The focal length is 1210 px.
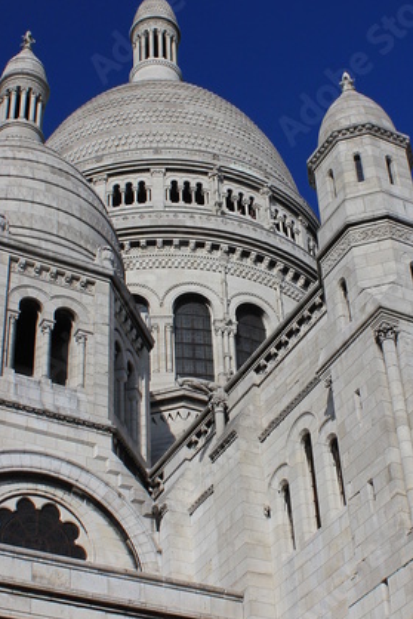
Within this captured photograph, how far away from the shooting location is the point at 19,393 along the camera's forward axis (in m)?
31.3

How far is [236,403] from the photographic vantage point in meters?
29.7

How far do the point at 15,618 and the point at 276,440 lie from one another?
25.4 ft

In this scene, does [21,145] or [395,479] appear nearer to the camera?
[395,479]

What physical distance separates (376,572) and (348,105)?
39.7ft

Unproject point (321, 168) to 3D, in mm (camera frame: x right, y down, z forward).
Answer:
(2752, -3369, 28689)

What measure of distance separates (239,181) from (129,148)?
5.03 m

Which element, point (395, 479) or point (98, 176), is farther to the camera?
point (98, 176)

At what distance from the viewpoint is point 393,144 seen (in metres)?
28.3

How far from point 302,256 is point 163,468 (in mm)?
20757

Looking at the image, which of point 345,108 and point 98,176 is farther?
point 98,176

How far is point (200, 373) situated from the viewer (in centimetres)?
4628

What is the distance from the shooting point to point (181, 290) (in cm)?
4795

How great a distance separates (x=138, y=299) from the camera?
47677mm

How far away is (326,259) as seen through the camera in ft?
88.5

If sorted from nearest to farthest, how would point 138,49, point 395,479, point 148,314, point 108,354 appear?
point 395,479 → point 108,354 → point 148,314 → point 138,49

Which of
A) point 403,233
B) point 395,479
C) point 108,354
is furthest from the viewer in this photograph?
point 108,354

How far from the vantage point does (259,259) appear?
5000 centimetres

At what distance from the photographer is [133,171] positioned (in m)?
52.4

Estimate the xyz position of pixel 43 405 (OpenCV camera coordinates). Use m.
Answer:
(-4.19, 2.46, 31.40)

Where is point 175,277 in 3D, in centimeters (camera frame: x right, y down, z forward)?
(-124, -128, 4843)

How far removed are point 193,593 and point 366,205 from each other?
9.18m

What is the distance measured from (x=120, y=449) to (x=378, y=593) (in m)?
12.1
